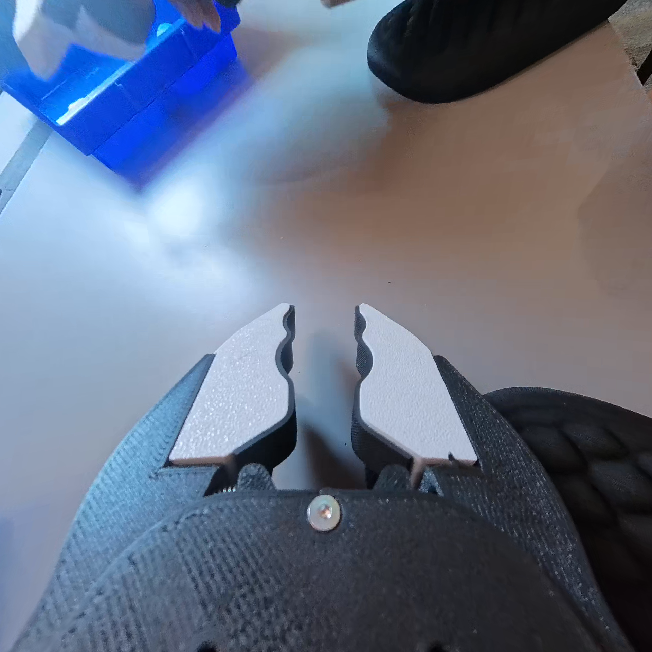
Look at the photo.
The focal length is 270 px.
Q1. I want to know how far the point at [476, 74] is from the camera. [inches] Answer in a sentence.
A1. Measured from the camera, the point at [476, 74] is 7.5 inches away.

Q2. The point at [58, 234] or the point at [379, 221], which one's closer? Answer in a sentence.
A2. The point at [379, 221] and the point at [58, 234] differ in depth, and the closer of them is the point at [379, 221].

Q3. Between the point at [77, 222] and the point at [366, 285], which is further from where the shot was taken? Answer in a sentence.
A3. As for the point at [366, 285] and the point at [77, 222], the farther away is the point at [77, 222].

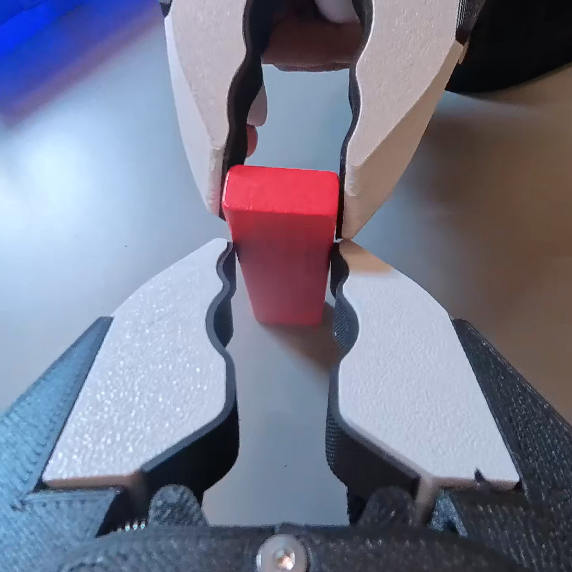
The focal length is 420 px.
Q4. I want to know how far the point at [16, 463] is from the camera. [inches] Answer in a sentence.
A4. Measured from the camera, the point at [16, 463] is 2.5 inches away.

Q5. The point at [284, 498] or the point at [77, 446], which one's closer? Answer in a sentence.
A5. The point at [77, 446] and the point at [284, 498] differ in depth, and the closer of them is the point at [77, 446].

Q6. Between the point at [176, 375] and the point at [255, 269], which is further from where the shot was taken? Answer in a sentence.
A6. As for the point at [255, 269] and the point at [176, 375], the farther away is the point at [255, 269].

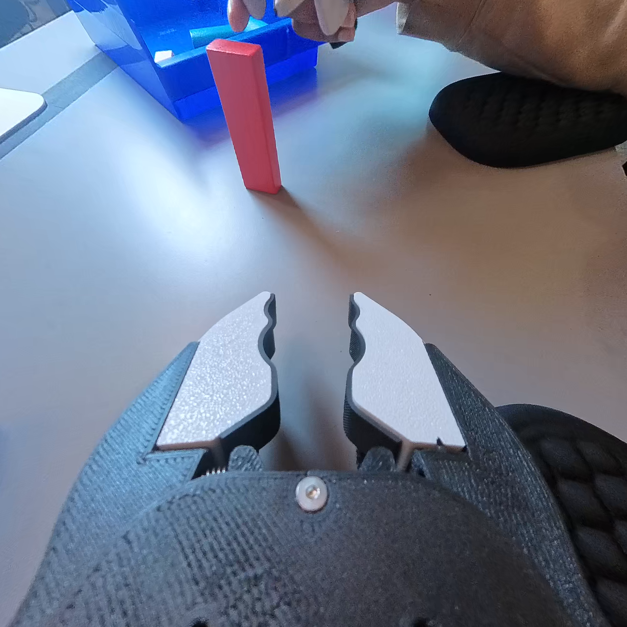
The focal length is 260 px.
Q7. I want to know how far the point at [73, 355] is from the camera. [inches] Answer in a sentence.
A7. Measured from the camera, the point at [73, 355] is 6.4 inches away.

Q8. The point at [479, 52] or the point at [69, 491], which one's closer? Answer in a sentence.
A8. The point at [69, 491] and the point at [479, 52] differ in depth, and the closer of them is the point at [69, 491].

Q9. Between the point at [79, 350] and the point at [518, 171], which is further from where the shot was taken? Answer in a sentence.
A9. As for the point at [518, 171] and the point at [79, 350], the farther away is the point at [518, 171].

